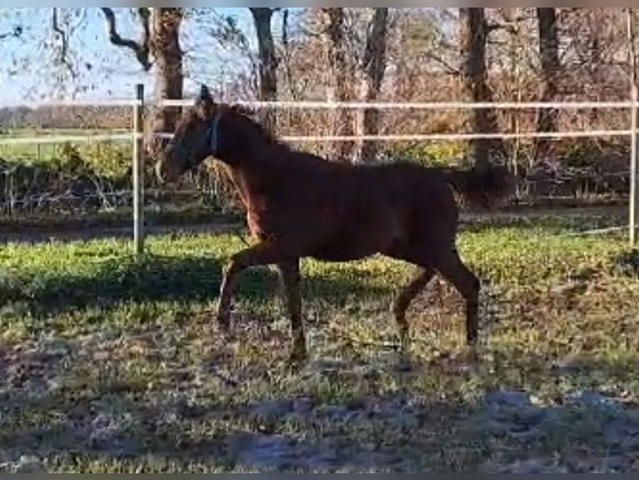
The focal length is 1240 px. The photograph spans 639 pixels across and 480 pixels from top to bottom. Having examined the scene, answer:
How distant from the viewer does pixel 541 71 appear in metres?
18.8

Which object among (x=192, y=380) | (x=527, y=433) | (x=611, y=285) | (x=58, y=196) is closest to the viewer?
(x=527, y=433)

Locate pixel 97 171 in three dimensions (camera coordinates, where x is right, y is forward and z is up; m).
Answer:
(-2.91, 16.31, 0.89)

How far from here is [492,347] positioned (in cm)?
732

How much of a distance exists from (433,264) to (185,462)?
301 cm

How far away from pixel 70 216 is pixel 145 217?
3.09 feet

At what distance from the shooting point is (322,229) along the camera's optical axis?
22.6 feet

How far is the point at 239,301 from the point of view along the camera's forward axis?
359 inches

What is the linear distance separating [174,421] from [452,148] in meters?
13.5

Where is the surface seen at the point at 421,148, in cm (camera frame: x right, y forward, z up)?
(150, 1836, 135)

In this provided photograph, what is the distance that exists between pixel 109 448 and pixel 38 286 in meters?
4.31

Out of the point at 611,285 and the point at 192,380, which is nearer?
the point at 192,380

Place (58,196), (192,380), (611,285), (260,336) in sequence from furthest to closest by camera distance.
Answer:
(58,196)
(611,285)
(260,336)
(192,380)

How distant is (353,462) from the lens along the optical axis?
191 inches

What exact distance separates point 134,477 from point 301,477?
44 cm

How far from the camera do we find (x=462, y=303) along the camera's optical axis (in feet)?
29.2

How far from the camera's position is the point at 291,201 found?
22.2 feet

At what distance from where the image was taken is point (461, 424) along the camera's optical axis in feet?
17.8

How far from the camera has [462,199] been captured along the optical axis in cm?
772

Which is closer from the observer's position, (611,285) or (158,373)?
(158,373)

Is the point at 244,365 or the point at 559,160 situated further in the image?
the point at 559,160

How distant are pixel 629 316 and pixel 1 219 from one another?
9.23m

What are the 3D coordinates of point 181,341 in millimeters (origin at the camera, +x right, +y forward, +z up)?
(-853, 7696, -628)
